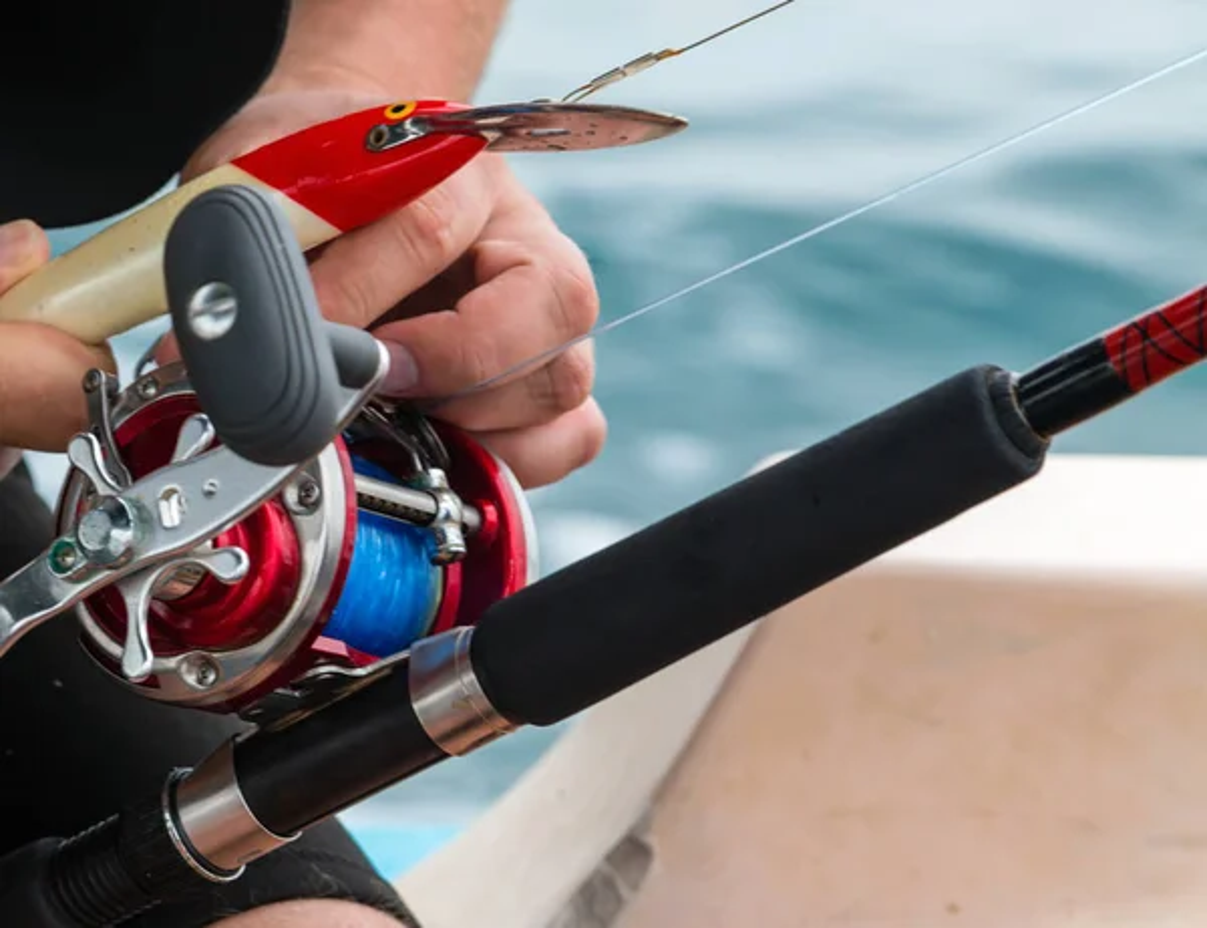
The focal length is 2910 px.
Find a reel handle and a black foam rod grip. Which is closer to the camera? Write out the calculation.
Reel handle: at (258, 329), depth ≈ 56.5 cm
Black foam rod grip: at (753, 548), depth ≈ 62.7 cm
Depths: 56.5 < 62.7
Closer to the camera: reel handle
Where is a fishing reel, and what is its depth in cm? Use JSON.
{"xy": [292, 554], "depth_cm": 69.9}
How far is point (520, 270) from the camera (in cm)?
80.3
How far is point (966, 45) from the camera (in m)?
0.714
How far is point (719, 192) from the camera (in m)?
0.768
